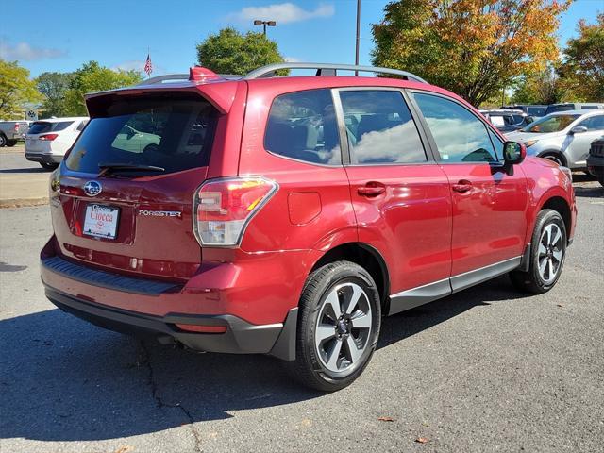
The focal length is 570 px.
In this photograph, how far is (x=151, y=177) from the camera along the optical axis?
3043mm

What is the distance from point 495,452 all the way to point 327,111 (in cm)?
209

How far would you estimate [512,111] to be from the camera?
24.8 meters

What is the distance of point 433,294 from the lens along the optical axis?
4000mm

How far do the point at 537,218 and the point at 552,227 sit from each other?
1.11ft

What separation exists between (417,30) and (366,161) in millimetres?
20040

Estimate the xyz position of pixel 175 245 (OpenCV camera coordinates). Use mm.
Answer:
(-658, 100, 2949)

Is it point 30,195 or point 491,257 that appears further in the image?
point 30,195

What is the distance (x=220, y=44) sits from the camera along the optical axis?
5659cm

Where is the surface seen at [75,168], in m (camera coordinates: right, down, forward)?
(-1.43, -0.36, 3.57)

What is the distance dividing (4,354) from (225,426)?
1.92 m

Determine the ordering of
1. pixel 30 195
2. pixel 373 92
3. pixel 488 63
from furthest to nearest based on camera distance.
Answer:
pixel 488 63 → pixel 30 195 → pixel 373 92

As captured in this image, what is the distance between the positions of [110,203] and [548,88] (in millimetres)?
62206

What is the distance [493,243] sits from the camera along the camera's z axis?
14.8 feet

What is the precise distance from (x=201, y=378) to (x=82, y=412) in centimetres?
75

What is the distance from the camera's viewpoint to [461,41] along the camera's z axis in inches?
837

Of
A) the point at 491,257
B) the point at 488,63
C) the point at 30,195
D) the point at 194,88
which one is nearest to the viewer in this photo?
the point at 194,88

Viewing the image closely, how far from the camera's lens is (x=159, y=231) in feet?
9.82

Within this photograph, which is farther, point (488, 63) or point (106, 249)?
point (488, 63)

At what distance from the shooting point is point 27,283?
5730 mm

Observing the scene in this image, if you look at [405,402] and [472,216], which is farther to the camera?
[472,216]

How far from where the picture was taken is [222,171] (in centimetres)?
287

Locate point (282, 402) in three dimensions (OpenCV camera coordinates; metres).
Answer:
(-0.11, 1.02, 3.30)
